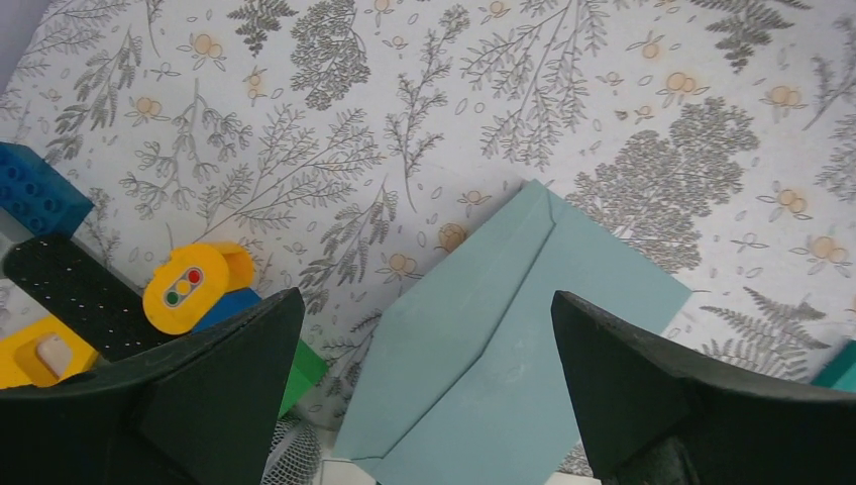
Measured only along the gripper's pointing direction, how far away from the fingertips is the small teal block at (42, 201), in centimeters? That'd be 11.9cm.
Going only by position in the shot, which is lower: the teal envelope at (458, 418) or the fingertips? In the shot, the teal envelope at (458, 418) appears lower than the fingertips.
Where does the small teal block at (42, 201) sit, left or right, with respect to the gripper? My answer: left.
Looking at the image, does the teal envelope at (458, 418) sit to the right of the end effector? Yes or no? Yes.
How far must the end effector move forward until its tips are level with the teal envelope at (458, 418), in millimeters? Looks like 14mm.
